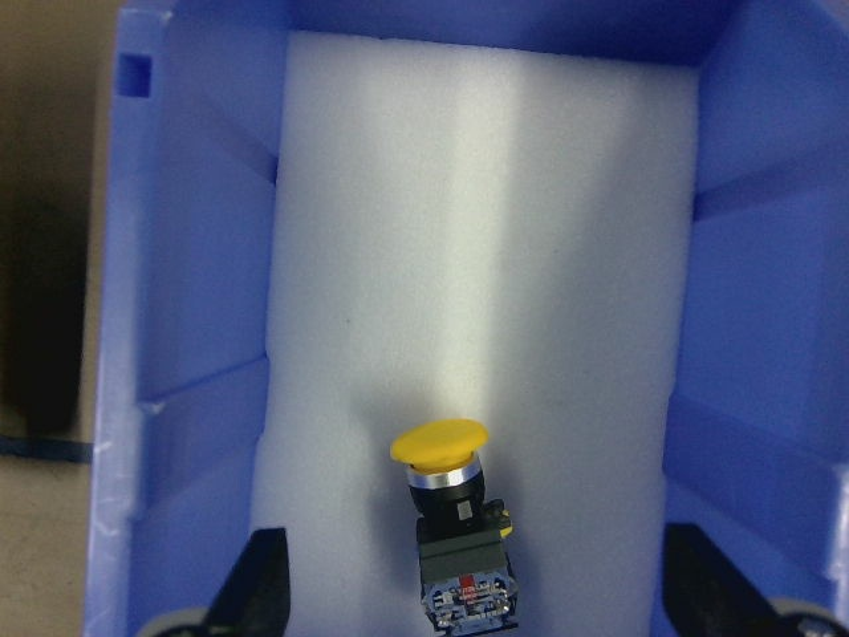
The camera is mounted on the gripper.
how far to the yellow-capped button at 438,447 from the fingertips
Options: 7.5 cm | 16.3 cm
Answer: 7.5 cm
